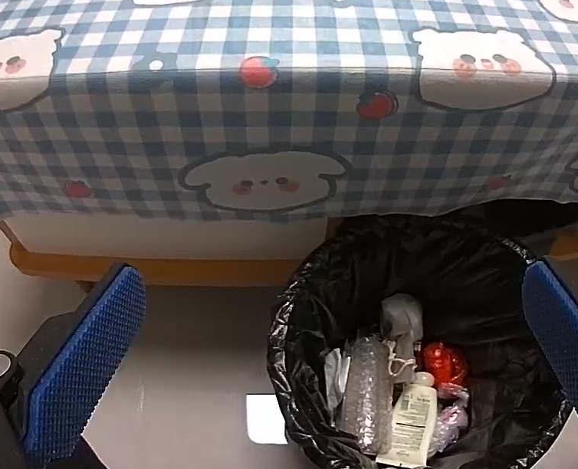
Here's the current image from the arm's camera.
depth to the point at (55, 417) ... 7.5 cm
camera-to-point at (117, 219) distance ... 45.9 cm
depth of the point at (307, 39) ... 28.7 cm
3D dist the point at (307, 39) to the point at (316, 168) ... 9.7 cm
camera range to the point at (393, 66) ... 27.3 cm
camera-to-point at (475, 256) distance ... 46.5 cm
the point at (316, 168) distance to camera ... 34.6 cm
